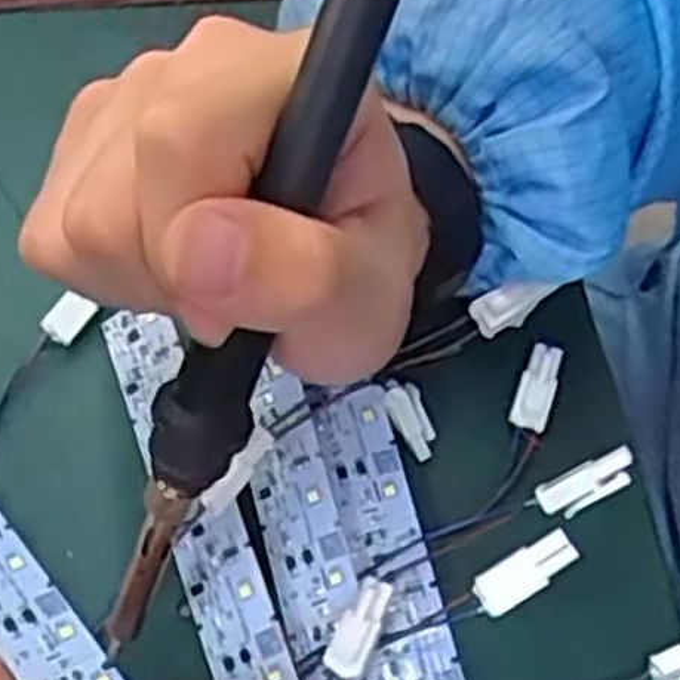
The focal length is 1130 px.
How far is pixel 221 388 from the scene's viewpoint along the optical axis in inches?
9.36

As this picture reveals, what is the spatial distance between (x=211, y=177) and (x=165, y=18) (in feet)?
0.761

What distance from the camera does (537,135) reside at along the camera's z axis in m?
0.291

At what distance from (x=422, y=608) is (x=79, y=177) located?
0.158 meters

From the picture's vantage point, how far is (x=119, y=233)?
0.216m

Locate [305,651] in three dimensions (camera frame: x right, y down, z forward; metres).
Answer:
(-0.009, 0.085, 0.307)

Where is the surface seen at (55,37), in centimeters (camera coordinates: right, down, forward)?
(-10.4, -11.0, 40.7)

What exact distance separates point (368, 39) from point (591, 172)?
107 millimetres

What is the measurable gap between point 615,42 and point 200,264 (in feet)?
0.634

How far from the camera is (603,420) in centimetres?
34.5

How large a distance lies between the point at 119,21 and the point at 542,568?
253mm

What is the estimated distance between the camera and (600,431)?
345mm

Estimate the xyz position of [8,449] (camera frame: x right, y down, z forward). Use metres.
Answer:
(-0.099, 0.033, 0.333)

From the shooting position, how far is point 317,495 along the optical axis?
1.040 feet

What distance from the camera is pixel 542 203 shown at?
11.76 inches

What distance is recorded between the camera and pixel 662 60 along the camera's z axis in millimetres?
359

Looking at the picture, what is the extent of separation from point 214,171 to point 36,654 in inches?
5.75

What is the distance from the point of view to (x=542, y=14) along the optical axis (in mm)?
284
